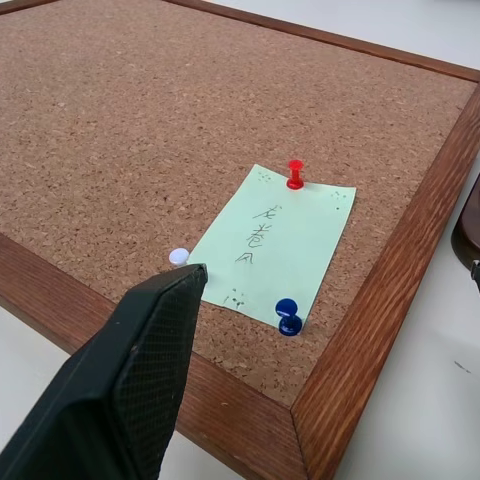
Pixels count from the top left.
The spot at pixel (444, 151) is 16mm above the work surface.
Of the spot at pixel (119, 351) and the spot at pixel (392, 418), the spot at pixel (119, 351) is higher.
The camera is 124mm above the work surface.
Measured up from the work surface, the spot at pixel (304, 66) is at 16mm.
